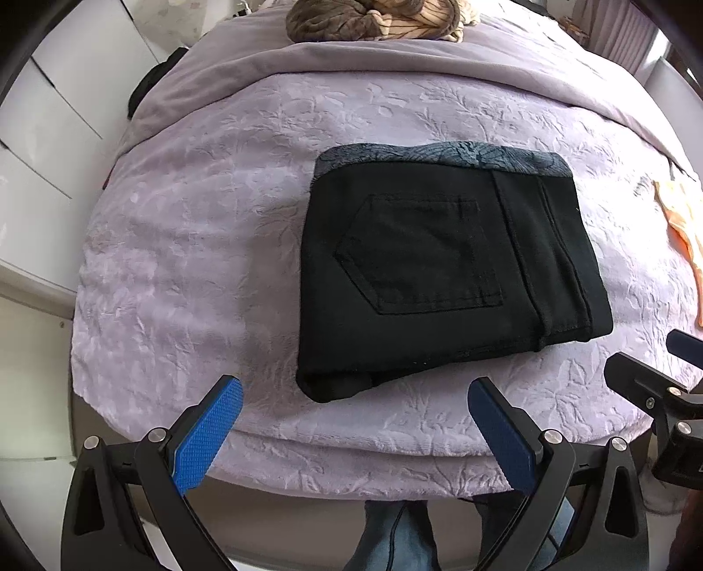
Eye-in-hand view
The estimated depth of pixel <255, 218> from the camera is 27.2 centimetres.
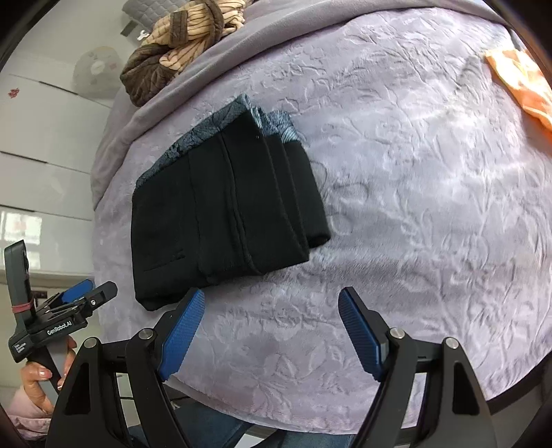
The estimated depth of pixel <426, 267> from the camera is 14.9 centimetres.
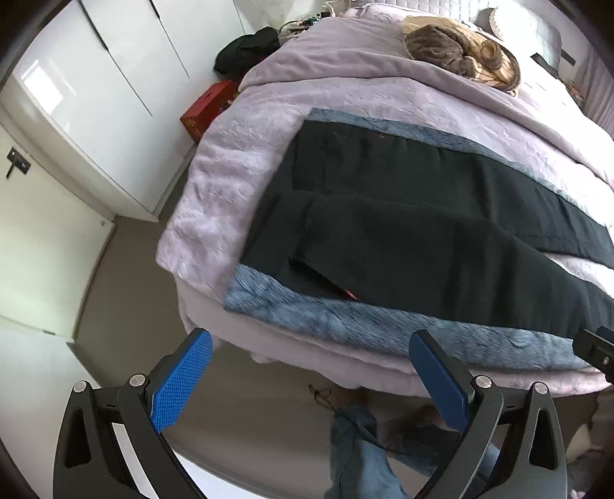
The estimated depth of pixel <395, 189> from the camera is 29.2 centimetres.
